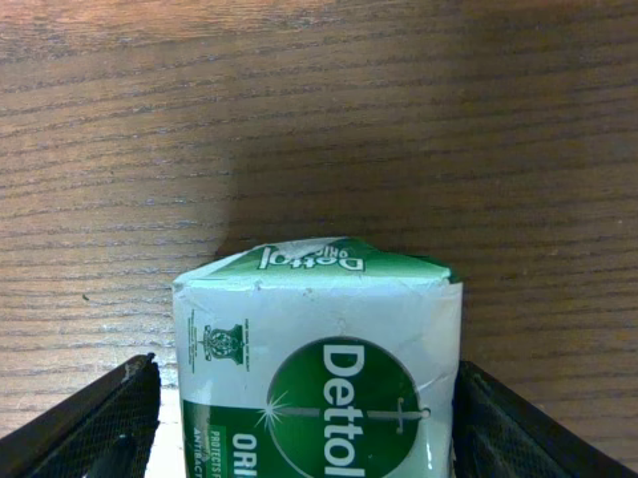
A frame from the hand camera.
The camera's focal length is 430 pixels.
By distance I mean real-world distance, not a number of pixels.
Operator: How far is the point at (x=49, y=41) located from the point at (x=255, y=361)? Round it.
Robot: about 10cm
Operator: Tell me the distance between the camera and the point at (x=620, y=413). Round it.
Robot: about 11cm
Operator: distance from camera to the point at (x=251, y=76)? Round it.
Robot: about 10cm
